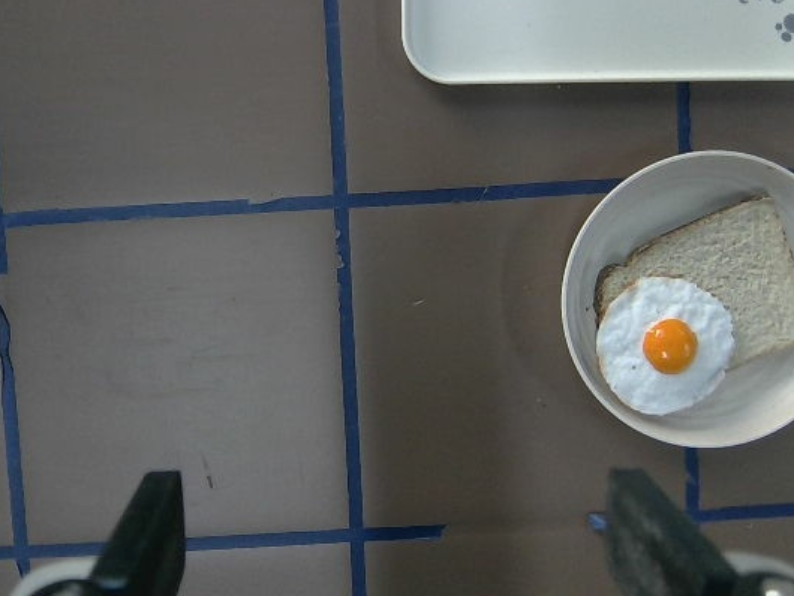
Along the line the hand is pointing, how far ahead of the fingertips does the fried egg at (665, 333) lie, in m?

0.296

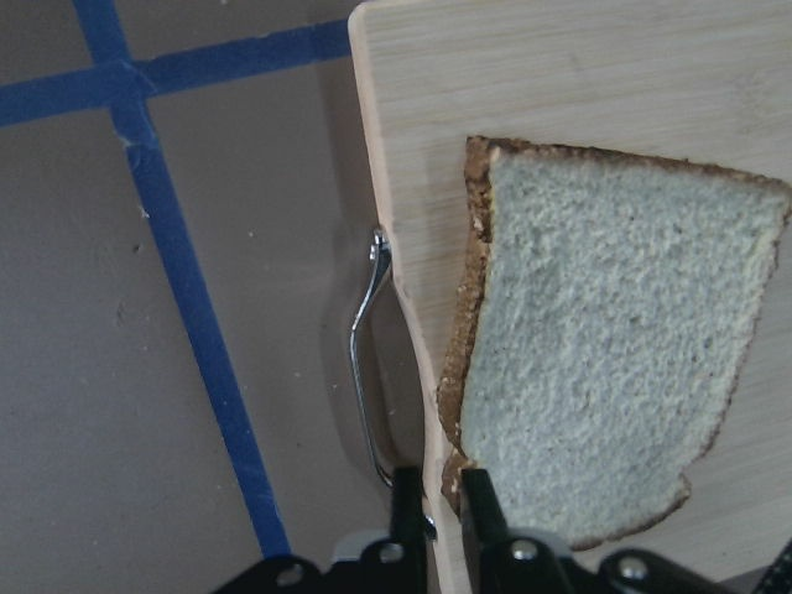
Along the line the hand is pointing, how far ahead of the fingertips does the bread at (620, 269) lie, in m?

0.019

